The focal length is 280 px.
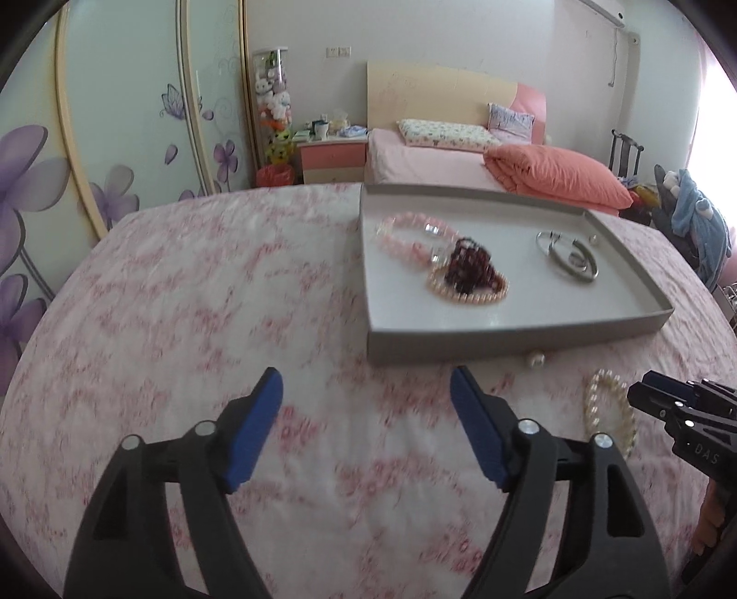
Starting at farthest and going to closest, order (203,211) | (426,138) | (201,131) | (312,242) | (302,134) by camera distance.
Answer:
(302,134) → (426,138) → (201,131) → (203,211) → (312,242)

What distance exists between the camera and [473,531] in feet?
0.33

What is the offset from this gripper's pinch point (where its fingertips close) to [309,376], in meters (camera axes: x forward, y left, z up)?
(0.039, 0.036, -0.013)

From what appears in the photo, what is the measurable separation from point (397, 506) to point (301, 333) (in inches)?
5.06

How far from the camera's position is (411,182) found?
1143mm

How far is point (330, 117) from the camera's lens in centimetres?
178.9

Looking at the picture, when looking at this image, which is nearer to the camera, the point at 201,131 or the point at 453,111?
the point at 201,131

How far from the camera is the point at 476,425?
0.08 metres

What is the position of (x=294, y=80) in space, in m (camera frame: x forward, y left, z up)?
(1.559, 0.534, 1.607)

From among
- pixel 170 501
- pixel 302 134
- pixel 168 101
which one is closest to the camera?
pixel 170 501

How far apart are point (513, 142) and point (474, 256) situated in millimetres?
2003

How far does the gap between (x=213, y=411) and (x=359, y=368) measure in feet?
0.32

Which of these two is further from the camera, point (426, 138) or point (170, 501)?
point (426, 138)

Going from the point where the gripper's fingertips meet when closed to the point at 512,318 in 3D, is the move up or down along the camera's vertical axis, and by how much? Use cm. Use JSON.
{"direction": "up", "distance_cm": 2.1}

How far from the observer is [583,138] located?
5.913ft

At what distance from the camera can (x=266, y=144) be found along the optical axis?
1.79 metres

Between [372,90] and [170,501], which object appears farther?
[372,90]

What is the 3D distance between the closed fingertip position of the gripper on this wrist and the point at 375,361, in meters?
0.04

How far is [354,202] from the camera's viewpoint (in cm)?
33.8

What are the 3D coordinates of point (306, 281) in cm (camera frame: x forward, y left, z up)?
(23.2, 5.1, 1.6)

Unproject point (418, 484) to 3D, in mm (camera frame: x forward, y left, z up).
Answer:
(123, -27, -95)

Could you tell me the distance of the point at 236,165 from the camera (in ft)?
5.31

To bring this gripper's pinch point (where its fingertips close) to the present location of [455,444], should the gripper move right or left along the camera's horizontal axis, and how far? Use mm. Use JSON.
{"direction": "right", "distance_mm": 49}

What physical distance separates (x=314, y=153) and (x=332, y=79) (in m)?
0.65

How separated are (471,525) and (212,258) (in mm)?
306

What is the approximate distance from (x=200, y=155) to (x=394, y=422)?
1.56 metres

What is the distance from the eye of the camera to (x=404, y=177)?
118.5cm
